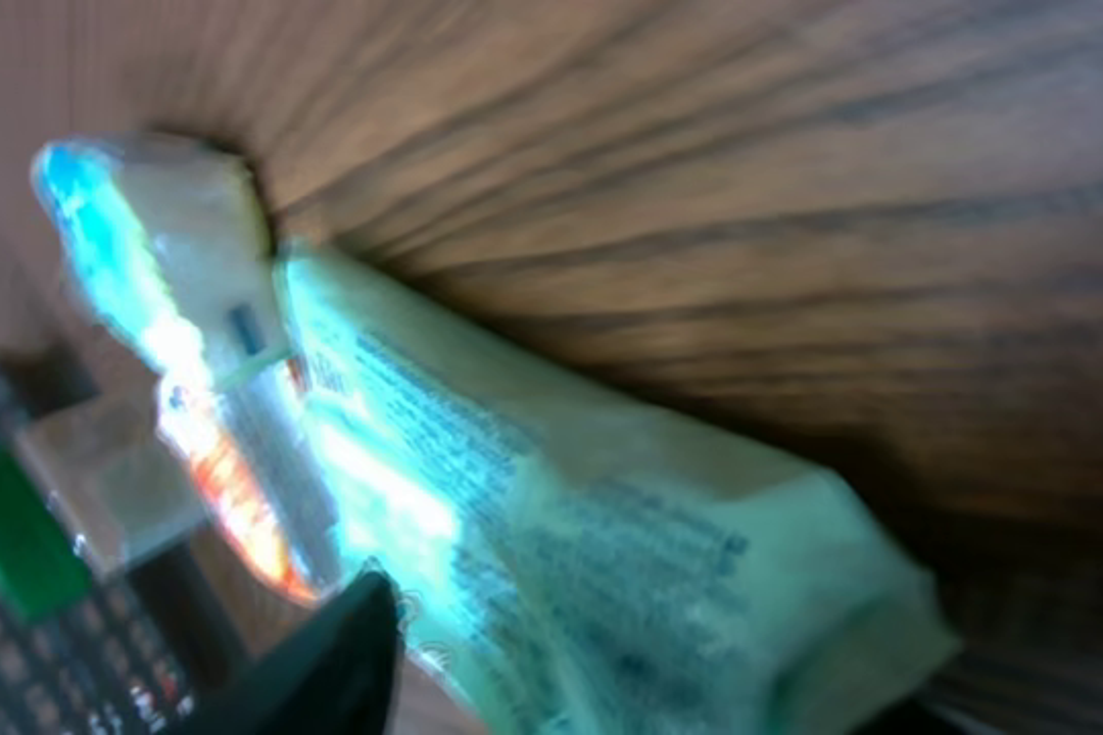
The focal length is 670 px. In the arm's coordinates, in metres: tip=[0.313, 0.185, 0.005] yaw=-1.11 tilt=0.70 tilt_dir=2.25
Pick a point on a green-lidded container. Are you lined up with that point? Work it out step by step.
Green-lidded container: at (7, 531)
Spot straight below the gripper: (575, 607)
Gap right in the image ~ -0.215 m
Gap up in the image ~ -0.092 m (measured parallel to the ground, though from here the point appears above the landing spot)
Image right, in the arm's axes = (cos(yaw), sin(yaw)) = (cos(-1.11), sin(-1.11)) = (0.445, -0.896)
Image up, in the arm's axes = (-sin(yaw), cos(yaw)) = (0.896, 0.445)
Move = gap right * image right + gap up * image up = -0.215 * (0.445, -0.896) + (-0.092) * (0.896, 0.445) = (-0.178, 0.152) m
New position = tip + move = (0.313, 0.185) + (-0.178, 0.152) = (0.135, 0.337) m
Length of the move = sqrt((-0.178)**2 + 0.152**2) = 0.234 m
Lined up (within 0.02 m)? 0.234 >= 0.02, so no
